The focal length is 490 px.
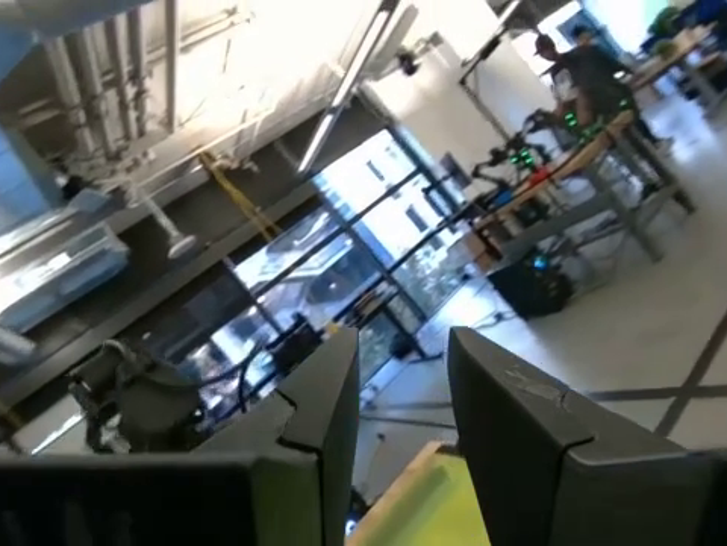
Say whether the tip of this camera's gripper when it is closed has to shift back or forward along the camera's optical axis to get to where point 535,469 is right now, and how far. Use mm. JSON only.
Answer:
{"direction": "back", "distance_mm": 43}

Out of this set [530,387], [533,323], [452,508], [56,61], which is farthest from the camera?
[533,323]

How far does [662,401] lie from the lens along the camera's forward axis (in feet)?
6.89

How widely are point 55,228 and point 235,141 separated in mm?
1901

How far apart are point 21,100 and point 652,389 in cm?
349.0

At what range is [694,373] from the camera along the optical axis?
2.09 metres

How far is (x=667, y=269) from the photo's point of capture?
3049mm

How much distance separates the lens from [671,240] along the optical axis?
3345 mm

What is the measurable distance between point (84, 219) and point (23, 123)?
0.81 metres

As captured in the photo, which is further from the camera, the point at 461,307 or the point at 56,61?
the point at 461,307

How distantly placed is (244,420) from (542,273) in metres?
3.88

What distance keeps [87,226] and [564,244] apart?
11.798 feet

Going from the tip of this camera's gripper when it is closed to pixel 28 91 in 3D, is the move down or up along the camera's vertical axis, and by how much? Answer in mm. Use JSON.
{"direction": "up", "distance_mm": 985}

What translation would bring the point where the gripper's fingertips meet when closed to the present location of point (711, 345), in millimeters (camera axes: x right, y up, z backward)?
(1539, -303, -2058)

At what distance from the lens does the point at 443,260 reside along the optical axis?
5090mm

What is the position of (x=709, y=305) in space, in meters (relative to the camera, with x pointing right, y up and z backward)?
(1.727, -0.162, -2.424)

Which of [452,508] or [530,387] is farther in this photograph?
[452,508]

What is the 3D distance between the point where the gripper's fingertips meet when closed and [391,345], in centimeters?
492.1

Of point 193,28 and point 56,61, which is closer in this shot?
point 56,61

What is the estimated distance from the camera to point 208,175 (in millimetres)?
4863

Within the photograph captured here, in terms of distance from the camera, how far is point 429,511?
0.76 m

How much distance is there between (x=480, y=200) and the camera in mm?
4308

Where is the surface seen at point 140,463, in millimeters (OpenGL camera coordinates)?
(-16, -13, -35)

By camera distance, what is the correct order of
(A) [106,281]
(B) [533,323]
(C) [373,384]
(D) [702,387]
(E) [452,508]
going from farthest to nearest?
1. (C) [373,384]
2. (A) [106,281]
3. (B) [533,323]
4. (D) [702,387]
5. (E) [452,508]

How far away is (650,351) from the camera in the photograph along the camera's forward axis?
2471 mm

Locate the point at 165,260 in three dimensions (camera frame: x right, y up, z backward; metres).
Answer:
(-1.834, 0.121, -4.597)

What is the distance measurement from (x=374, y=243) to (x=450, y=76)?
5.790ft
